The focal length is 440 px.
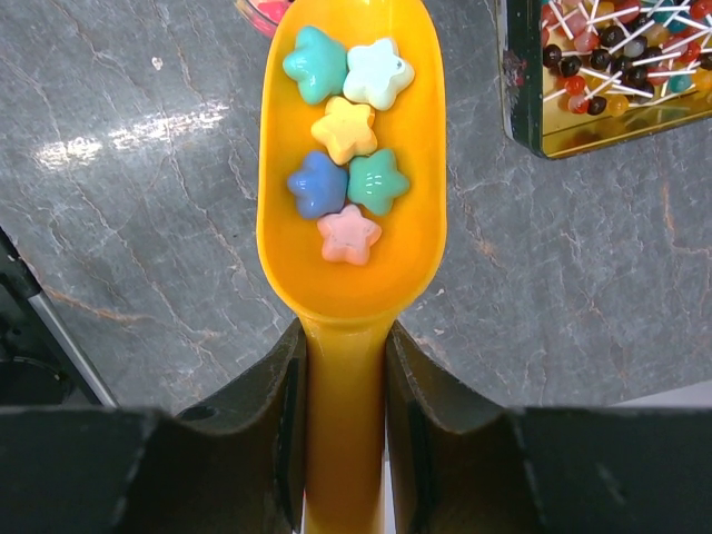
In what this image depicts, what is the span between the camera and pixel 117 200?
31.9 centimetres

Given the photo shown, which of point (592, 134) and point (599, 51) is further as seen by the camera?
point (592, 134)

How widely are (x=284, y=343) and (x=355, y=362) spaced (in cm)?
2.1

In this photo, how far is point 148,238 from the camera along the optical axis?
0.337 metres

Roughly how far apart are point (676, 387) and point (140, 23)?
670 mm

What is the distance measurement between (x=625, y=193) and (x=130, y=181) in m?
0.408

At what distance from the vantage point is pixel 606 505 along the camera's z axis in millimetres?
29

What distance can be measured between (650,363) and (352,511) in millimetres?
516

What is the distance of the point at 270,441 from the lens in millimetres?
73

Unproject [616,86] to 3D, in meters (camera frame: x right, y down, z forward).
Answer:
(0.189, -0.131, 0.310)

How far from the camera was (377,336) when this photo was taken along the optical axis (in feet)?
0.409

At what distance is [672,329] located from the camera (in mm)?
481

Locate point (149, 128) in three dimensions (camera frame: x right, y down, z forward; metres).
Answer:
(-0.141, -0.096, 0.297)

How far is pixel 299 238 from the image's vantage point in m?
0.144

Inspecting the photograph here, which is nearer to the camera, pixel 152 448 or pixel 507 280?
pixel 152 448

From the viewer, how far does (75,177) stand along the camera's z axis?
0.306 meters

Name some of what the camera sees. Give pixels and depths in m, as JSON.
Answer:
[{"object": "yellow scoop", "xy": [356, 295], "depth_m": 0.131}]

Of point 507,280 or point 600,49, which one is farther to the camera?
point 507,280
